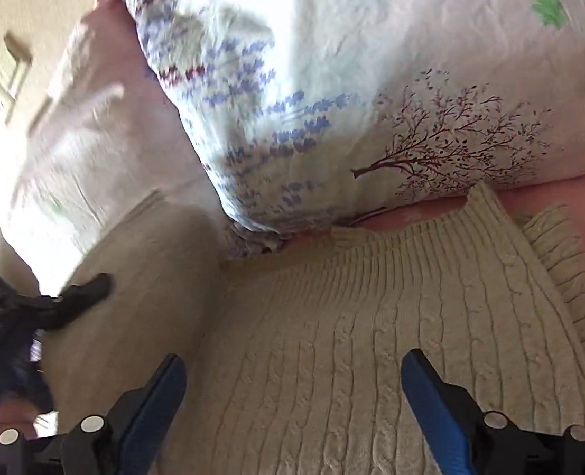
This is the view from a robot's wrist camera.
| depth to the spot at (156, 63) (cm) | 22.5 |
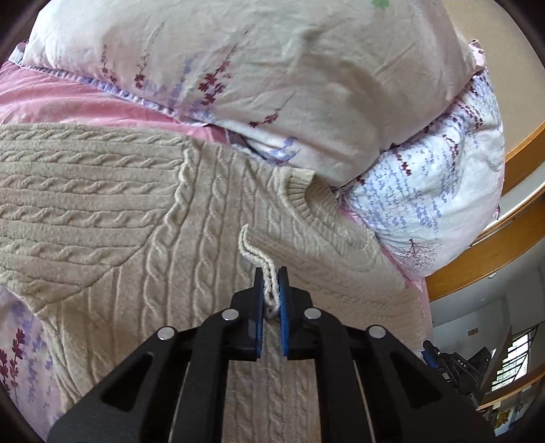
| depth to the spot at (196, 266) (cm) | 12.0 |
